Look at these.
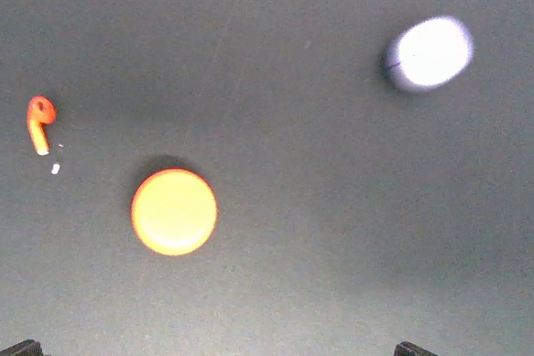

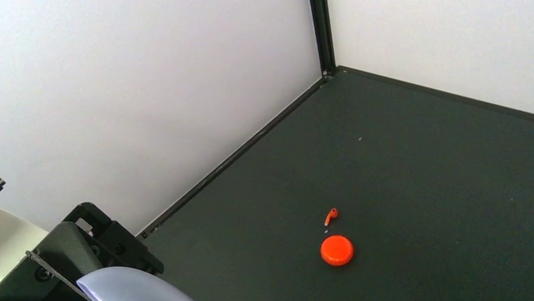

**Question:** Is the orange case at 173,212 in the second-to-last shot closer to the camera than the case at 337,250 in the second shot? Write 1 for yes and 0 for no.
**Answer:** 1

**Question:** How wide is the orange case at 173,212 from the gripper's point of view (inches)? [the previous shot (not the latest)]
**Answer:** 2.0

